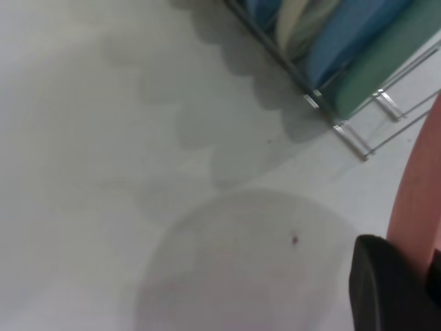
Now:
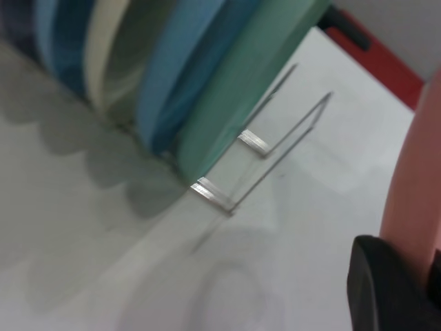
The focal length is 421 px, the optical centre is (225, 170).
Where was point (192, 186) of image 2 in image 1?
[335, 127]
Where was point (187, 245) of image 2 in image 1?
[327, 174]
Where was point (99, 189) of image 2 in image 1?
[262, 109]
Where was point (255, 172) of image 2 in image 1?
[386, 131]
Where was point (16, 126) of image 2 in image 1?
[206, 44]
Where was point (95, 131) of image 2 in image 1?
[261, 62]
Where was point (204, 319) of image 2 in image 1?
[338, 236]
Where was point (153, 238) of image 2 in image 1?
[300, 160]
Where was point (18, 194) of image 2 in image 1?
[205, 96]
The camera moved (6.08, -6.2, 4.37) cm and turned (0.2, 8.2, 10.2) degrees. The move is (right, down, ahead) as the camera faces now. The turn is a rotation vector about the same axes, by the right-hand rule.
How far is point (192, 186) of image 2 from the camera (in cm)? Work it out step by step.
Same point in image 1: (335, 127)
Lens distortion: small
Corrected for the turn = (335, 127) rotated by (-0.2, -8.2, -10.2) degrees = (264, 116)
Disparity in x = 264 - 192 = 72 px
Pixels from centre = 264 - 225 = 39 px
Depth = (focal length × move right - pixels from centre × move ahead) / disparity = (421 × 6.08 - 39 × 4.37) / 72 = (2559.68 - 170.43) / 72 = 2389.25 / 72 = 33.2 cm
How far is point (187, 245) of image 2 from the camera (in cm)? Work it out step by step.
Same point in image 1: (327, 174)
Lens distortion: small
Corrected for the turn = (327, 174) rotated by (-0.2, -8.2, -10.2) degrees = (264, 163)
Disparity in y = 163 - 245 = -82 px
Pixels from centre = 163 - 170 = -7 px
Depth = (focal length × move down - pixels from centre × move ahead) / disparity = (421 × (-6.2) - (-7) × 4.37) / (-82) = (-2610.2 - (-30.59)) / (-82) = -2579.61 / (-82) = 31.5 cm
